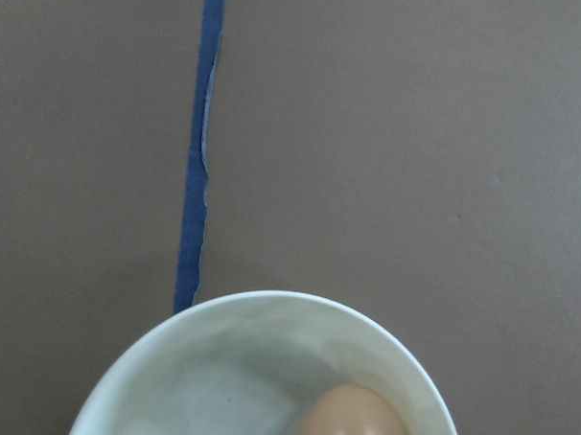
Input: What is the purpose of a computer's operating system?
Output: It manages the computer's hardware and provides services on which other programs run.
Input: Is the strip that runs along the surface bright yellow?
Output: No, the strip is blue.
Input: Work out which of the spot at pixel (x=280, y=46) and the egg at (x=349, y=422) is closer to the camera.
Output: The egg at (x=349, y=422)
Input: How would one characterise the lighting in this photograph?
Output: Dim and soft.
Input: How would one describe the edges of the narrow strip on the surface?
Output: Its right edge is uneven and ragged, with a pale, torn-looking line along part of it.
